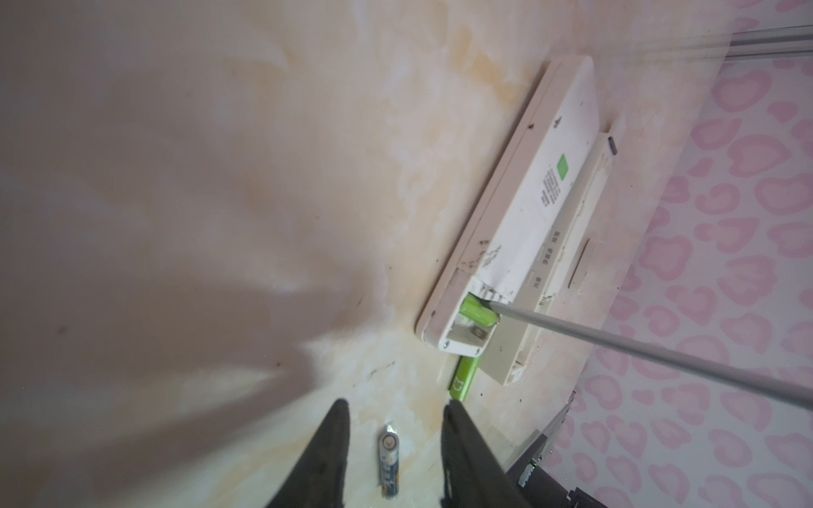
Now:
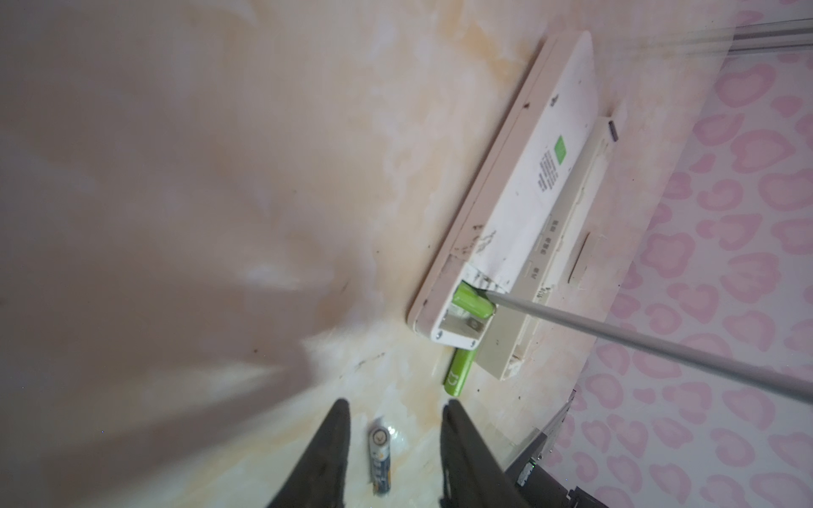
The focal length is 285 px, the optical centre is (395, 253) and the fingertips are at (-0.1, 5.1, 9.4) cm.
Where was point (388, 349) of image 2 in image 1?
[398, 358]
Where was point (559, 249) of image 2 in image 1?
[560, 259]
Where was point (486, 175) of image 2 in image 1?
[492, 193]
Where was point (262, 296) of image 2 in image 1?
[285, 312]
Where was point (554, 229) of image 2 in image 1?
[556, 240]
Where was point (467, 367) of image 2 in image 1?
[471, 374]
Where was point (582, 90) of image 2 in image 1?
[583, 110]
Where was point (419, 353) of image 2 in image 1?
[426, 360]
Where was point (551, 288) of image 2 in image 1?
[552, 296]
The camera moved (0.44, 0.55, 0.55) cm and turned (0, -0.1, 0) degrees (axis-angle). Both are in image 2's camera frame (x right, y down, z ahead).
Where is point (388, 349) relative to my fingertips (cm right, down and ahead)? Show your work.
Match in image 1: (398, 358)
Lens distortion: small
Without the rotation = (398, 358) rotated by (0, 0.1, 0) degrees = (398, 358)
Disparity in x = 398 − 388 = 10 px
Pixels from centre = 398 − 395 = 3 px
Depth = (focal length × move right − pixels from centre × move ahead) ÷ disparity = (285 × 0.44 − 3 × 0.55) ÷ 10 = (125.4 − 1.65) ÷ 10 = 123.75 ÷ 10 = 12.4 cm
Right of the camera ≈ -0.3 cm
Down from the camera ≈ 3.9 cm
Offset = (right, down, depth) − fingertips = (-0.3, 3.9, 12.4) − (-0.1, 5.1, 9.4) = (-0.2, -1.2, 3.0) cm
Would closing now pinch that exact spot? no
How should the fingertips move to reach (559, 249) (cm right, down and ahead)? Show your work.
Match in image 1: (560, 259)
Lens distortion: small
Without the rotation = (560, 259) rotated by (0, 0.1, 0) degrees = (561, 259)
Disparity in y = 259 − 249 = 10 px
Pixels from centre = 259 − 253 = 6 px
Depth = (focal length × move down − pixels from centre × move ahead) ÷ disparity = (285 × 0.55 − 6 × 0.55) ÷ 10 = (156.75 − 3.3) ÷ 10 = 153.45 ÷ 10 = 15.3 cm
Right of the camera = (x − centre x) × depth ÷ focal length = (559 − 395) × 15.3 ÷ 285 = 8.8 cm
Down from the camera = (y − centre y) × depth ÷ focal length = (249 − 253) × 15.3 ÷ 285 = -0.2 cm
Offset = (right, down, depth) − fingertips = (8.8, -0.2, 15.3) − (-0.1, 5.1, 9.4) = (8.9, -5.3, 5.9) cm
Would closing now pinch that exact spot? no
